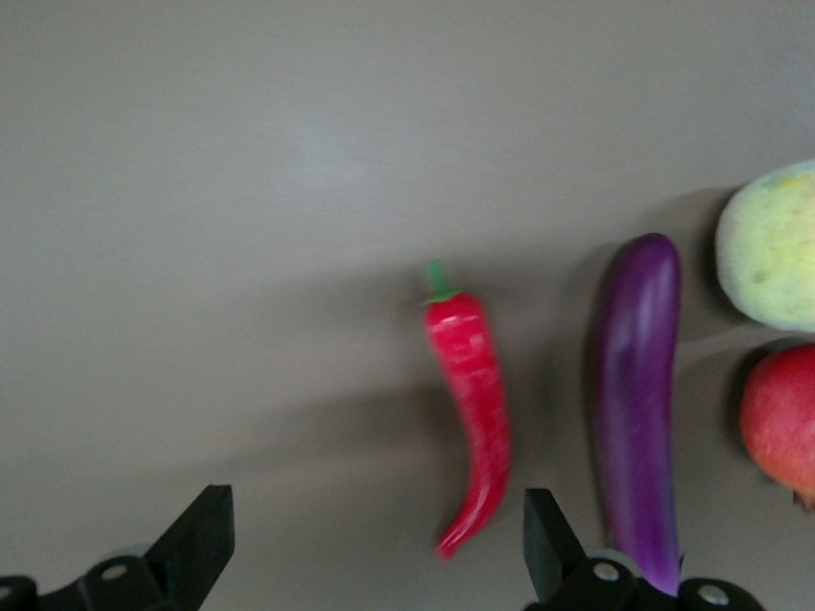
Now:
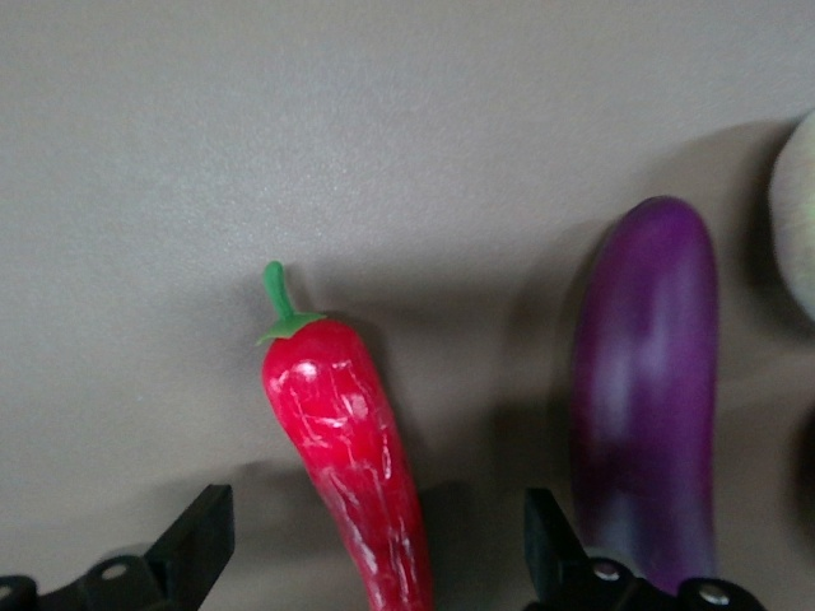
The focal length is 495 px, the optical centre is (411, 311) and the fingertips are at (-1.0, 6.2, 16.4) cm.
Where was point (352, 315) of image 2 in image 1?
[470, 290]
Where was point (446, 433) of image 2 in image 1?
[521, 361]
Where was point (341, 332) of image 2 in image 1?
[473, 300]
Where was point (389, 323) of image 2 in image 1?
[490, 294]
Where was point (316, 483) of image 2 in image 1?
[450, 382]
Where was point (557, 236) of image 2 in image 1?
[589, 250]
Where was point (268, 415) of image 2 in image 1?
[416, 348]
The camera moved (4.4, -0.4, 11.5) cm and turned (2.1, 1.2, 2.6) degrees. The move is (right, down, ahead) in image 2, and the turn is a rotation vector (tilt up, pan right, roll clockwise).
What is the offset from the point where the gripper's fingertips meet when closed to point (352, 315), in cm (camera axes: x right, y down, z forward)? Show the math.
Same point in image 1: (470, 290)
Lens distortion: small
Corrected for the turn = (470, 290) rotated by (-2.1, -1.2, -2.6) degrees = (459, 306)
Shift in x = 459 − 352 = 107 px
Pixels from centre = 459 − 411 = 48 px
Depth = (focal length × move right − pixels from centre × move ahead) ÷ shift = (495 × 4.4 − 48 × 11.5) ÷ 107 = (2178 − 552) ÷ 107 = 1626 ÷ 107 = 15.2 cm
Right of the camera = (x − centre x) × depth ÷ focal length = (352 − 411) × 15.2 ÷ 495 = -1.8 cm
Down from the camera = (y − centre y) × depth ÷ focal length = (315 − 311) × 15.2 ÷ 495 = 0.1 cm
Offset = (right, down, depth) − fingertips = (-1.8, 0.1, 15.2) − (-1.0, 6.2, 16.4) = (-0.8, -6.1, -1.2) cm
Between the fingers? no
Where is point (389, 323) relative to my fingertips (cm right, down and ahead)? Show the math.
Same point in image 1: (490, 294)
Lens distortion: small
Corrected for the turn = (490, 294) rotated by (-2.1, -1.2, -2.6) degrees = (479, 309)
Shift in x = 479 − 389 = 90 px
Pixels from centre = 479 − 411 = 68 px
Depth = (focal length × move right − pixels from centre × move ahead) ÷ shift = (495 × 4.4 − 68 × 11.5) ÷ 90 = (2178 − 782) ÷ 90 = 1396 ÷ 90 = 15.5 cm
Right of the camera = (x − centre x) × depth ÷ focal length = (389 − 411) × 15.5 ÷ 495 = -0.7 cm
Down from the camera = (y − centre y) × depth ÷ focal length = (323 − 311) × 15.5 ÷ 495 = 0.4 cm
Offset = (right, down, depth) − fingertips = (-0.7, 0.4, 15.5) − (-1.0, 6.2, 16.4) = (0.3, -5.8, -0.9) cm
Between the fingers? no
